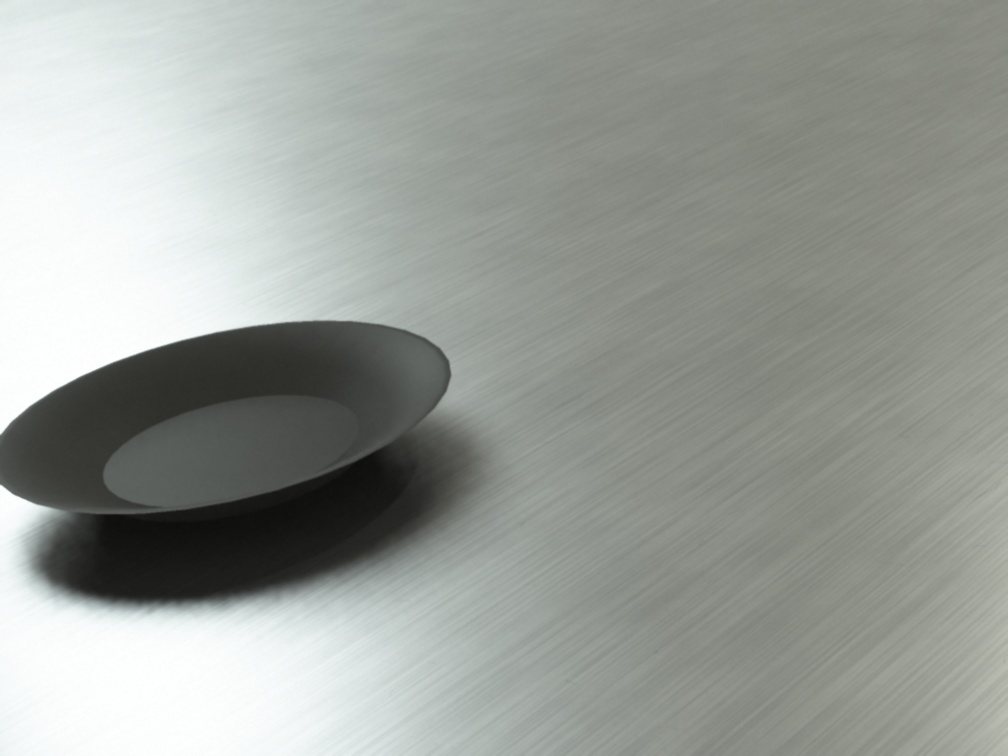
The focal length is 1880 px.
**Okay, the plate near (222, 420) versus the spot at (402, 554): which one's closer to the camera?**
the spot at (402, 554)

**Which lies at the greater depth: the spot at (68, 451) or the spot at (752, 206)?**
the spot at (752, 206)

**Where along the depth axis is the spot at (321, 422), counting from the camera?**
about 67.1 cm

